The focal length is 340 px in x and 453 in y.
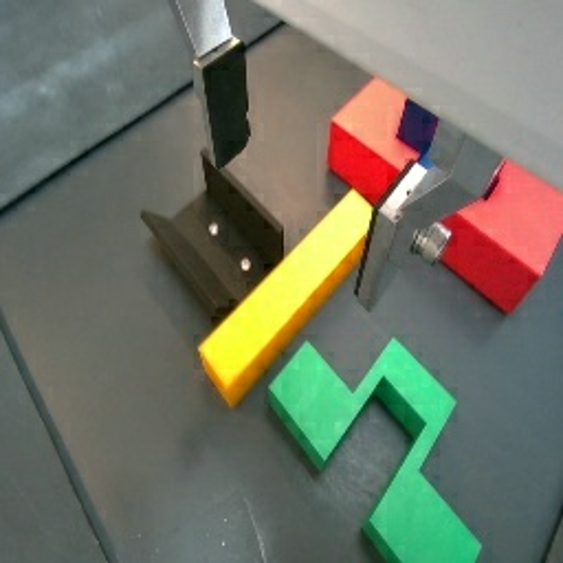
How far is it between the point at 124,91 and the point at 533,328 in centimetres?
51.8

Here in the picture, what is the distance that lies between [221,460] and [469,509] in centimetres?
19.7

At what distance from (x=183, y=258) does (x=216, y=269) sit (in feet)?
0.127

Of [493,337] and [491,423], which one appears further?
[493,337]

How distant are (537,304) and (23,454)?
0.471 m

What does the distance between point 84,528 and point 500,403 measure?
346mm

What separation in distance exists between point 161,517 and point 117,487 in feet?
0.137

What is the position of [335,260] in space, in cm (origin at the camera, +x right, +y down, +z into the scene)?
(5.6, -1.4, 31.9)

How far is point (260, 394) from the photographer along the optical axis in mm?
303

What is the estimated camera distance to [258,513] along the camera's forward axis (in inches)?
10.37

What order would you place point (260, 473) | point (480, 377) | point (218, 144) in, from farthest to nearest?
point (480, 377)
point (260, 473)
point (218, 144)

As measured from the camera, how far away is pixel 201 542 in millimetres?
255

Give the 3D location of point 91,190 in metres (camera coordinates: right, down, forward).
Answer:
(-0.222, -0.082, 0.411)

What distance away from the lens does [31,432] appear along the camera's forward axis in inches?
10.82

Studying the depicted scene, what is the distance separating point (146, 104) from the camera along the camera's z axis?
0.466m

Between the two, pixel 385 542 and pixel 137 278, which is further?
pixel 137 278

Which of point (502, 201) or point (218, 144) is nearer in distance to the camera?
point (218, 144)

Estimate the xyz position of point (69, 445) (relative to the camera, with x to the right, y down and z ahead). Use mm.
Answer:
(-173, 103, 285)

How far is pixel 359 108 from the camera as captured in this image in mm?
388

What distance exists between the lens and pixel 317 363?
283 mm

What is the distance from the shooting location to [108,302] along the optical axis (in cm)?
34.4

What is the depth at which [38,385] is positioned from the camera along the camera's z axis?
0.308m

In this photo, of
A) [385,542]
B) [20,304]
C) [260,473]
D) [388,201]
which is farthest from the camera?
[20,304]
